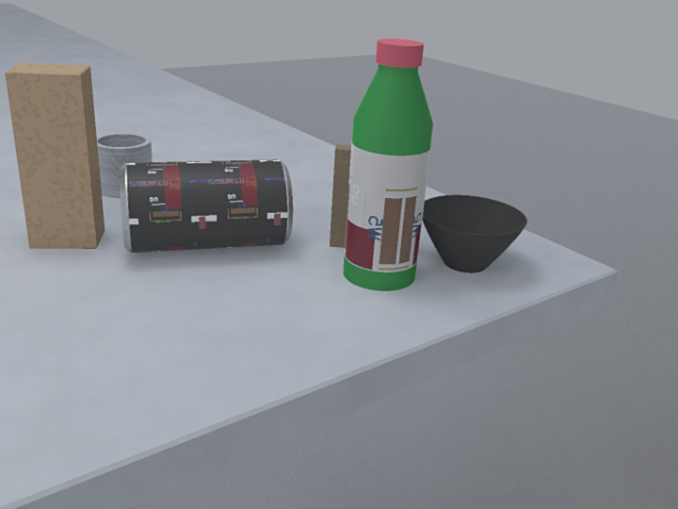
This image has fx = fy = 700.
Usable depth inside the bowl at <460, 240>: 4 centimetres
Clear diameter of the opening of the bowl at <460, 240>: 8 centimetres
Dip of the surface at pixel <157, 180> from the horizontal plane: 34 deg
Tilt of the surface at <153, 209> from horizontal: 72 deg
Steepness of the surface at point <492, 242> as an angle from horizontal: 64 deg
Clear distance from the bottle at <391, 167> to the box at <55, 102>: 19 centimetres
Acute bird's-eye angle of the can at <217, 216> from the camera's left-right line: 15 deg
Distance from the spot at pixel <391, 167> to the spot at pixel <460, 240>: 8 centimetres
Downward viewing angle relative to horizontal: 25 deg
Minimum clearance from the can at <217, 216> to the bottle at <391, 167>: 4 centimetres
